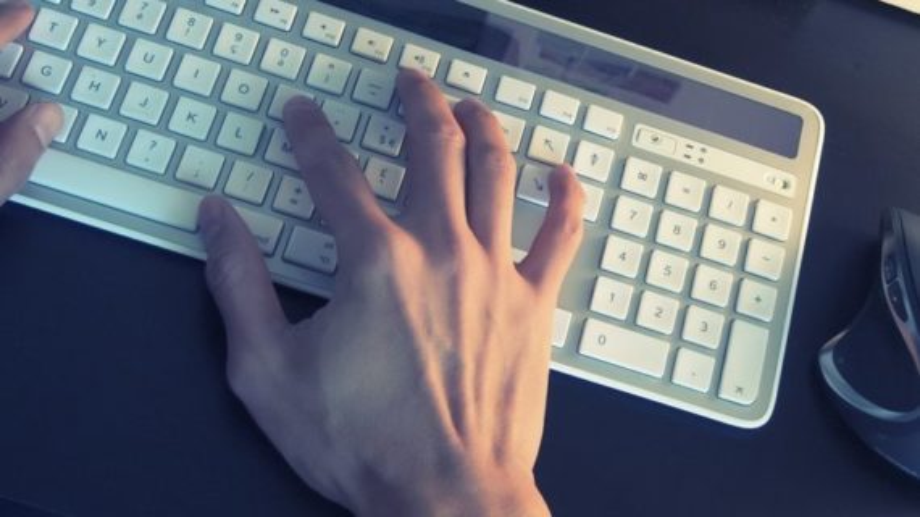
Question: How much length does the white key cap seen at (x=623, y=348) have?
Answer: 0.035 meters

Question: depth of the space bar
Answer: 0.539 meters

Question: Distance from the space bar seen at (x=118, y=189) to the white key cap seen at (x=623, y=348)?
Answer: 0.204 meters

